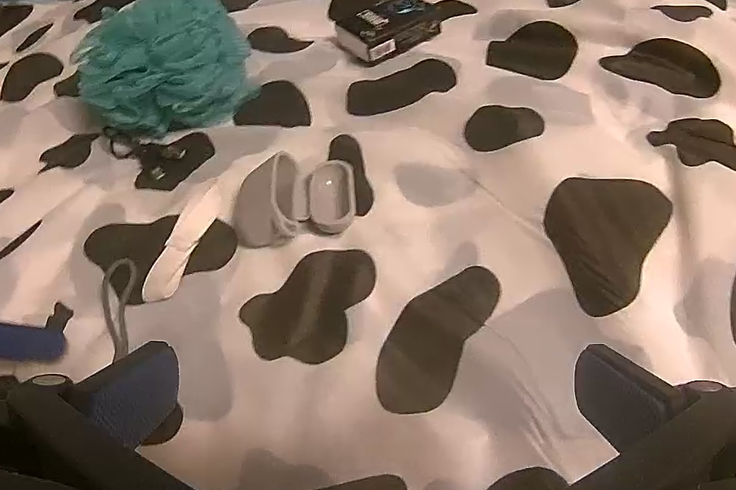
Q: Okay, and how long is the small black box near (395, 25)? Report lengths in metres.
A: 0.081 m
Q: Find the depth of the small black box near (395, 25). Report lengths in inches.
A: 18.2 in
